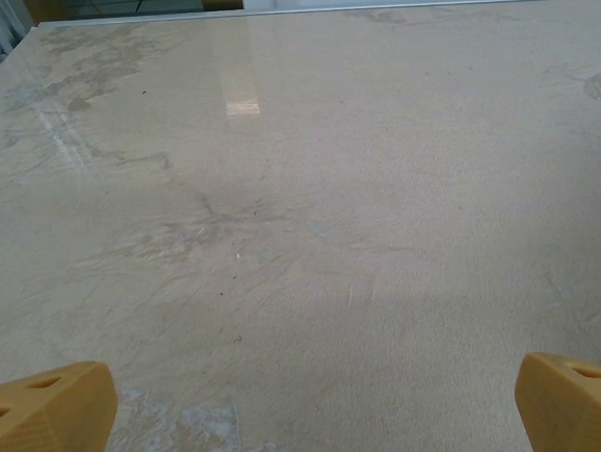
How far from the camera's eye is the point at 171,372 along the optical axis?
0.17 meters

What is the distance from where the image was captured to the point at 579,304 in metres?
0.17

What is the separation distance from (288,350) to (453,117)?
18.6 centimetres

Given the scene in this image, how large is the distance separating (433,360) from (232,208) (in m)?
0.13

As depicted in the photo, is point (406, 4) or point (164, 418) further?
point (406, 4)

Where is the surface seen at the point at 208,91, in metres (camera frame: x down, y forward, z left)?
(-0.099, 0.297, 0.067)

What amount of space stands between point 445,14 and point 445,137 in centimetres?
17.6

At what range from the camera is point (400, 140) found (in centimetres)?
25.0

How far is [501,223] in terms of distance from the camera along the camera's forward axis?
0.670ft

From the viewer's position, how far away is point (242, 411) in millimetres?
154

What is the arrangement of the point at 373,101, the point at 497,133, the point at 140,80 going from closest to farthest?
the point at 497,133 < the point at 373,101 < the point at 140,80

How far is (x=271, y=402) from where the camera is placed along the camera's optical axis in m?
0.16

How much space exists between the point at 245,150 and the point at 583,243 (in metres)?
0.19

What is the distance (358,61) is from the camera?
0.31 metres

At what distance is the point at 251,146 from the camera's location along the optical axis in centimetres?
25.4

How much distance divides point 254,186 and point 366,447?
143mm

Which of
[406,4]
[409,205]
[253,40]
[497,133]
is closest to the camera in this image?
[409,205]

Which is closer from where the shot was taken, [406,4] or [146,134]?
[146,134]

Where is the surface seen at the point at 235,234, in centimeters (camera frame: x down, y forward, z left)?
(0.5, 21.0, 3.3)

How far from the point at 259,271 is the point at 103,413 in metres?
0.11

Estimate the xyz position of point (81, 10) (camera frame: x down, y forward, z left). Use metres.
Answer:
(-1.117, 2.108, 1.139)

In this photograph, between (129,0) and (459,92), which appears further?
(129,0)

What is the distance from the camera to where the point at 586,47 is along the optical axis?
307mm
